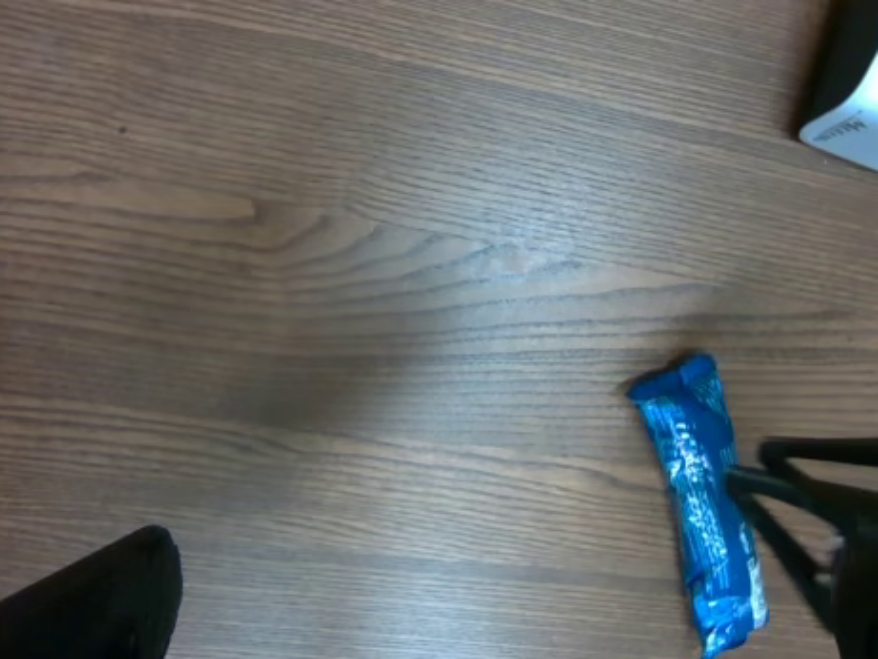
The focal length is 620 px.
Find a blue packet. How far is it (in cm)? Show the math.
Pixel: (675, 397)
Opposite edges: (670, 373), (744, 641)
Apparent span = sqrt((744 - 670)^2 + (641 - 373)^2) = 278 px
Real span ≈ 17.9 cm
Depth = focal length * real span / apparent span = 620 * 17.9 / 278 = 39.9 cm
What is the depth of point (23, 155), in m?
0.314
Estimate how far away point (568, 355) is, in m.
0.376
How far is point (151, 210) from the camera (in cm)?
32.7
